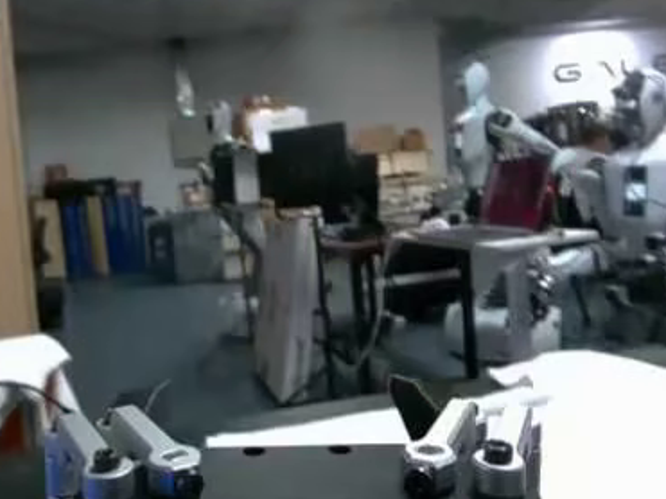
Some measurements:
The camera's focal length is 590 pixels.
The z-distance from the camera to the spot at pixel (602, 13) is 5.32 m.
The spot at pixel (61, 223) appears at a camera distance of 5.09 m.
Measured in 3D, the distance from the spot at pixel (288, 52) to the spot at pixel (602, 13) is 2.74 m.
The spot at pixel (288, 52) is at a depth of 5.64 m.
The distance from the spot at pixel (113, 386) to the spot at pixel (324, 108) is 3.78 m.
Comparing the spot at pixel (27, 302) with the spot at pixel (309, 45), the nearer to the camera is the spot at pixel (27, 302).
